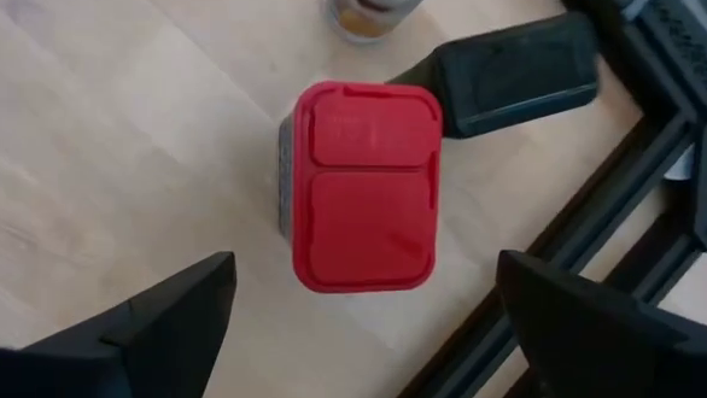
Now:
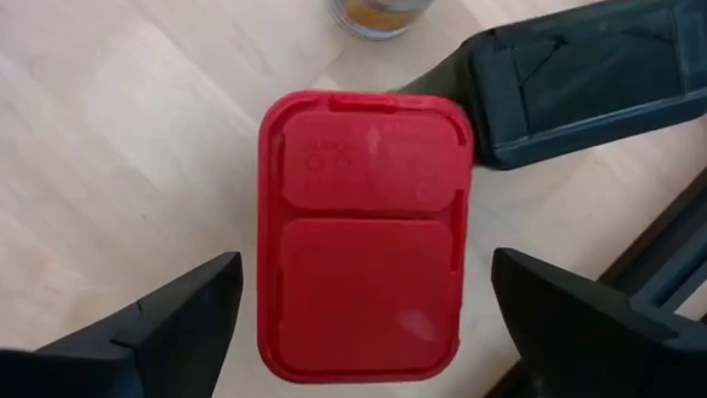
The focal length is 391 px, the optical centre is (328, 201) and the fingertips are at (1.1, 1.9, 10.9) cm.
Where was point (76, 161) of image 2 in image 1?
[110, 142]
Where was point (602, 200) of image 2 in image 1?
[538, 174]
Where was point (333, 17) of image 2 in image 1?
[329, 25]
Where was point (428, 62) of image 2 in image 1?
[404, 62]
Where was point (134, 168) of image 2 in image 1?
[159, 147]
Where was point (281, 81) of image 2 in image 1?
[284, 76]
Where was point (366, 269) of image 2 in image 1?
[372, 206]
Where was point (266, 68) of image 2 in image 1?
[272, 65]
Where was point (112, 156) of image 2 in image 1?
[141, 137]
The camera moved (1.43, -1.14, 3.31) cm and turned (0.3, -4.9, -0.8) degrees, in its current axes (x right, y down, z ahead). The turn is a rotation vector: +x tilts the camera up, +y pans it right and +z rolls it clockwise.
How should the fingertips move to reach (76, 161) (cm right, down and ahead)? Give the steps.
In image 1: (110, 142)
Lens distortion: small
Without the rotation = (110, 142) rotated by (-0.3, 4.9, 0.8) degrees = (153, 144)
Shift in x = 153 - 76 = 77 px
Pixels from centre = 153 - 328 = -175 px
Depth = (focal length * move right - pixels from centre * move ahead) / shift = (391 * 1.43 - (-175) * 3.31) / 77 = (559.13 - (-579.25)) / 77 = 1138.38 / 77 = 14.8 cm
Right of the camera ≈ -9.7 cm
Down from the camera ≈ -1.5 cm
Offset = (right, down, depth) - fingertips = (-9.7, -1.5, 14.8) - (1.1, 1.9, 10.9) = (-10.8, -3.4, 3.9) cm
Between the fingers? no
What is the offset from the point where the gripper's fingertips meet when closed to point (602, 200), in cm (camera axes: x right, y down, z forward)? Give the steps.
In image 1: (538, 174)
Lens distortion: small
Without the rotation = (538, 174) rotated by (-0.3, 4.9, 0.8) degrees = (584, 178)
Shift in y = 178 - 200 = -22 px
Pixels from centre = 178 - 201 = -23 px
Depth = (focal length * move down - pixels from centre * move ahead) / shift = (391 * (-1.14) - (-23) * 3.31) / (-22) = (-445.74 - (-76.13)) / (-22) = -369.61 / (-22) = 16.8 cm
Right of the camera = (x - centre x) * depth / focal length = (602 - 328) * 16.8 / 391 = 11.8 cm
Down from the camera = (y - centre y) * depth / focal length = (200 - 201) * 16.8 / 391 = 0.0 cm
Offset = (right, down, depth) - fingertips = (11.8, 0.0, 16.8) - (1.1, 1.9, 10.9) = (10.7, -1.9, 5.9) cm
Between the fingers? no
